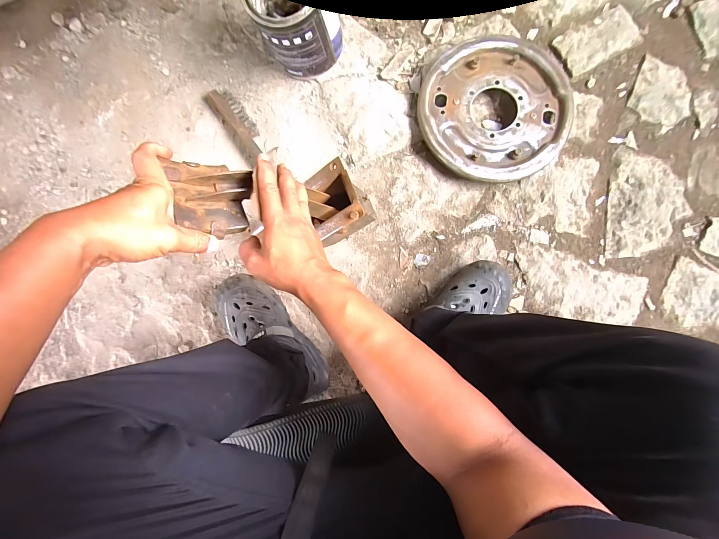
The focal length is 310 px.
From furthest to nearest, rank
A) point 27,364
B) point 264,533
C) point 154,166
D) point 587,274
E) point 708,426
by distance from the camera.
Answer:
point 587,274 > point 154,166 > point 264,533 > point 27,364 > point 708,426

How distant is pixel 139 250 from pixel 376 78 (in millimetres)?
596

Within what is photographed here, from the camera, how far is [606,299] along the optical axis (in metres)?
0.601

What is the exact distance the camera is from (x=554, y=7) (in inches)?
25.89

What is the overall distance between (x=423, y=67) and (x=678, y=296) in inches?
27.38

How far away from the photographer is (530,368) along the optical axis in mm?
284

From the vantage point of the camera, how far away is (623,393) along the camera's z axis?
0.685 feet

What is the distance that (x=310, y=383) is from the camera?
53.6 cm

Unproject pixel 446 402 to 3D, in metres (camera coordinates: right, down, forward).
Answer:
(0.070, 0.108, 0.249)

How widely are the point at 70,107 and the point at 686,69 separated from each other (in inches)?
51.35

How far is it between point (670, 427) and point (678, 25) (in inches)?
35.81

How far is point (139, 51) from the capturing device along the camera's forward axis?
0.663m

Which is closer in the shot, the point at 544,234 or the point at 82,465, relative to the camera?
the point at 82,465

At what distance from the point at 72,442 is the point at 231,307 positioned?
0.355 m

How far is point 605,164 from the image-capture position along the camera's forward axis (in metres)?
0.635

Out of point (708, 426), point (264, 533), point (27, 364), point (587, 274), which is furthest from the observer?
point (587, 274)

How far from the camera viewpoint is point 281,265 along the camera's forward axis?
321 millimetres

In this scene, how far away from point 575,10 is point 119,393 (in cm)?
102.5

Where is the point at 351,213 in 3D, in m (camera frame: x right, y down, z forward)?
(-0.012, -0.084, 0.462)

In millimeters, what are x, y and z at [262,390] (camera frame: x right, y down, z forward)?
(-137, 170, 432)

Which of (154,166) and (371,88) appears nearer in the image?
(154,166)

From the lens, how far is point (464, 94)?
24.69 inches

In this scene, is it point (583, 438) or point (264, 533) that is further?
point (264, 533)
